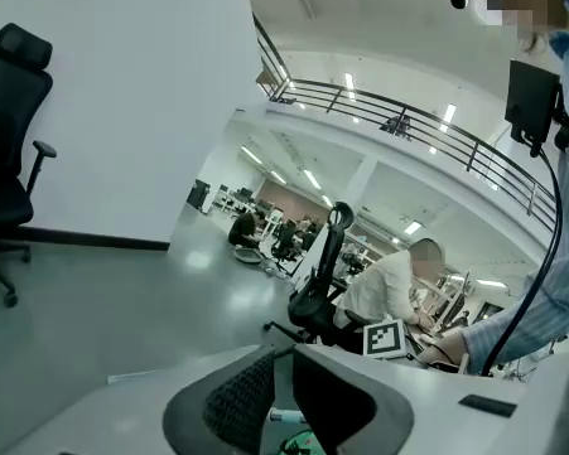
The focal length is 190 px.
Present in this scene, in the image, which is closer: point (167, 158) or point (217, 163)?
point (167, 158)

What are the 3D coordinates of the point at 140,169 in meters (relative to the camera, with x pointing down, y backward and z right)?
(-0.471, -1.231, -1.083)

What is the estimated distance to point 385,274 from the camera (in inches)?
39.14

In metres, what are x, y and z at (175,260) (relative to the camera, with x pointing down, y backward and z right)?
(0.314, -1.745, -1.102)

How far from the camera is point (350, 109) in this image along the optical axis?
320.4 cm

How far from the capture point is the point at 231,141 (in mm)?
4758

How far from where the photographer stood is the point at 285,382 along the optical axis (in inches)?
38.51

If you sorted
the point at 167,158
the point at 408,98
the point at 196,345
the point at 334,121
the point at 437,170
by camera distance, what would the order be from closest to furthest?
1. the point at 196,345
2. the point at 167,158
3. the point at 437,170
4. the point at 334,121
5. the point at 408,98

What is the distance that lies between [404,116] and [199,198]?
466.3 centimetres

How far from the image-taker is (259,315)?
1.627 metres

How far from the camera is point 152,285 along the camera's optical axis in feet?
3.928

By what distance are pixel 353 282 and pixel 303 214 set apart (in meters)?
3.786

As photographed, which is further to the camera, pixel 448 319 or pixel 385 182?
pixel 385 182

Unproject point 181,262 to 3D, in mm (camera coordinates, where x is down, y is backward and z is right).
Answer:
(340, -1753, -1049)

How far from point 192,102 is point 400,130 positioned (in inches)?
122.14

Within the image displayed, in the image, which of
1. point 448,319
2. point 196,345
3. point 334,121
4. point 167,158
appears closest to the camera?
point 196,345

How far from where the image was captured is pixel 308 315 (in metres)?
1.051

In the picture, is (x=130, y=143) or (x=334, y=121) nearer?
(x=130, y=143)

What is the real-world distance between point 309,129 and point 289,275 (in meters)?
2.714

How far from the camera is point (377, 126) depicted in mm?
2966

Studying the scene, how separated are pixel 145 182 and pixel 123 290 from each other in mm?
843

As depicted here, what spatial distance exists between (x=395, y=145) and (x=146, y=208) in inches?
131.16

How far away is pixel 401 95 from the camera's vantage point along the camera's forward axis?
385.3 centimetres
